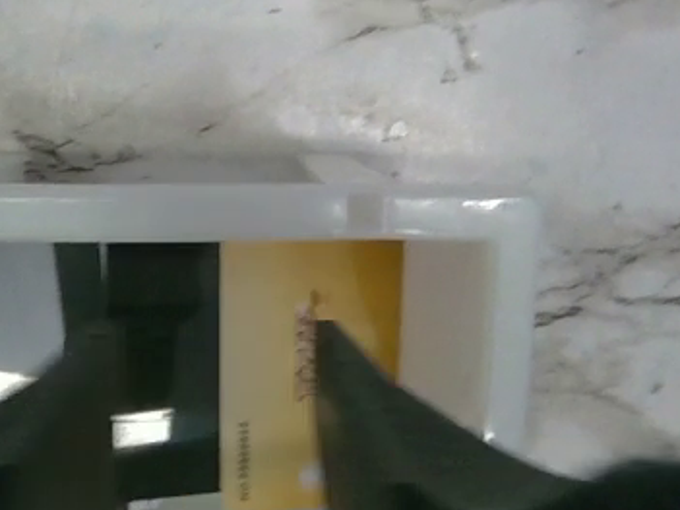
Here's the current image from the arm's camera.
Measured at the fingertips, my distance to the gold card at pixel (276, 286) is 7.0 cm.
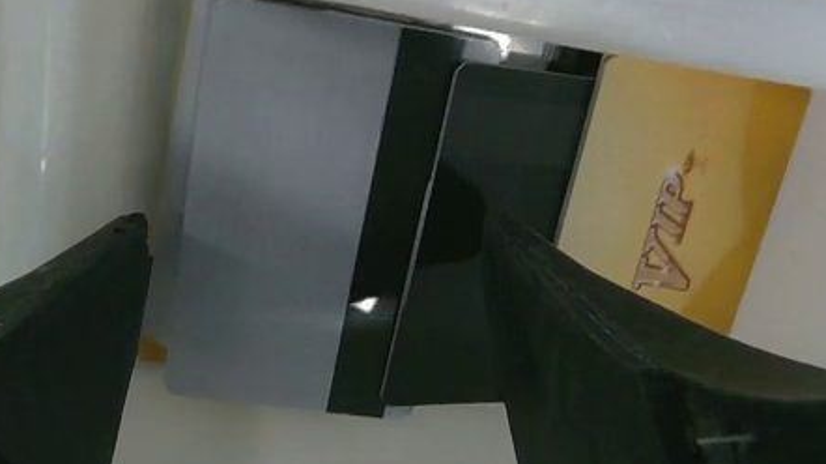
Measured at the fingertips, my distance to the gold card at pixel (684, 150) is 8.3 cm.
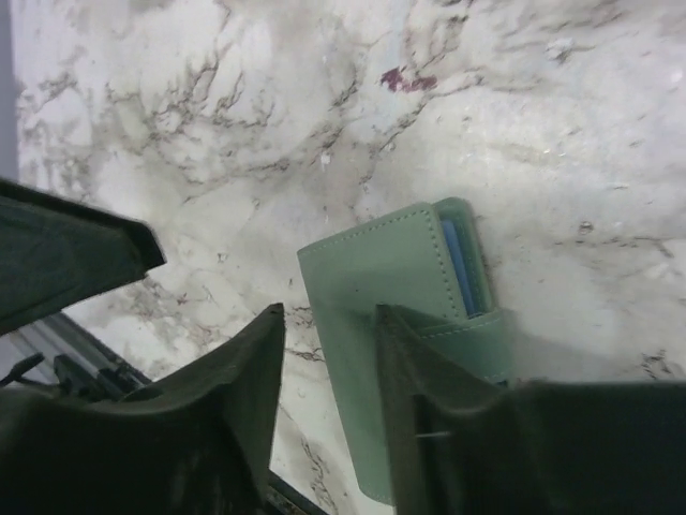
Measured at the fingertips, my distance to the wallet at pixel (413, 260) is 3.5 cm.
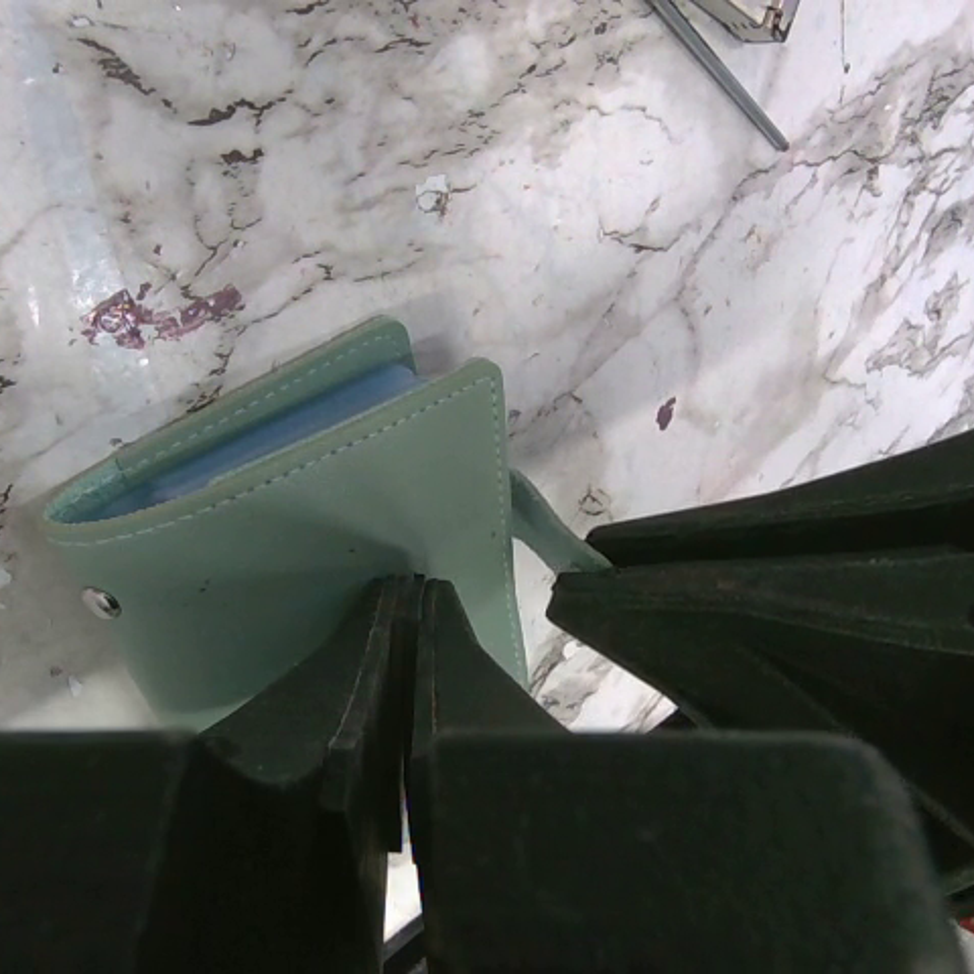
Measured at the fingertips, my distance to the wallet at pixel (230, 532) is 3.8 cm.
